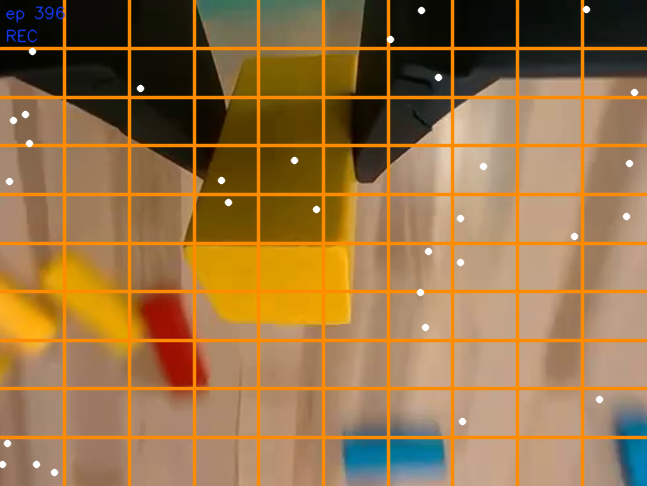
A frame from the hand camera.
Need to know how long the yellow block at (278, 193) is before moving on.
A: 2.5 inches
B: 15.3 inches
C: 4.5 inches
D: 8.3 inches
A
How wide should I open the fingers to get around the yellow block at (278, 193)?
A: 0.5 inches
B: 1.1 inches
B
